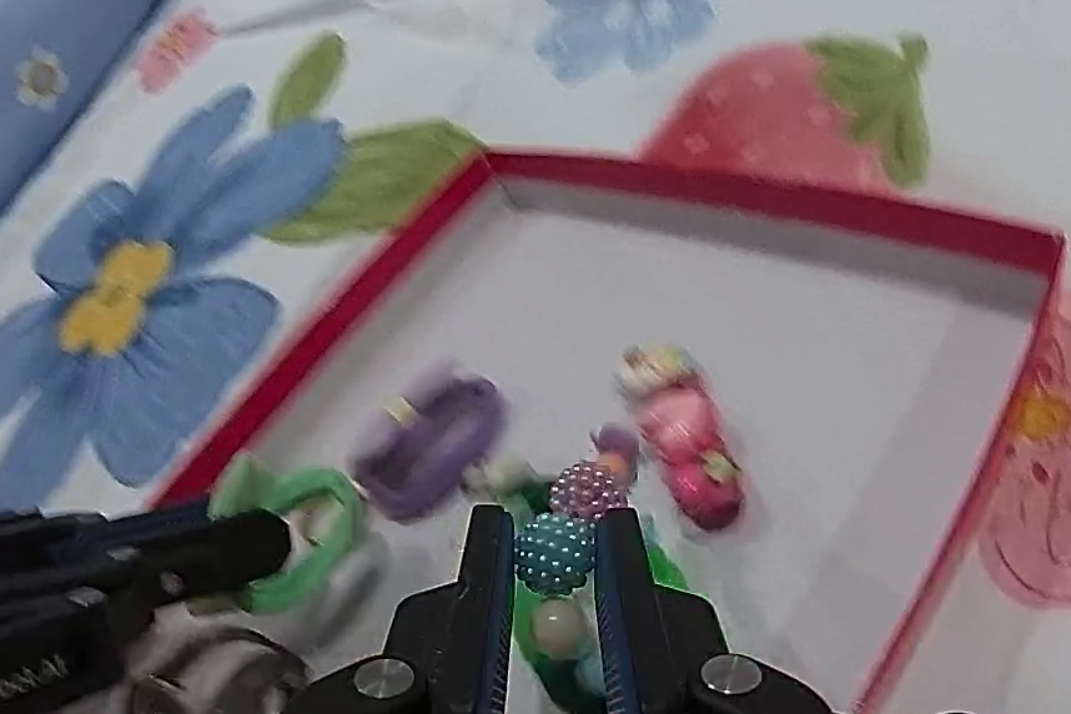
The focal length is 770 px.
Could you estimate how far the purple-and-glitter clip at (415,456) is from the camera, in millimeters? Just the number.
224
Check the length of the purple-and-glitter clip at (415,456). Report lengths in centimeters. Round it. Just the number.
5
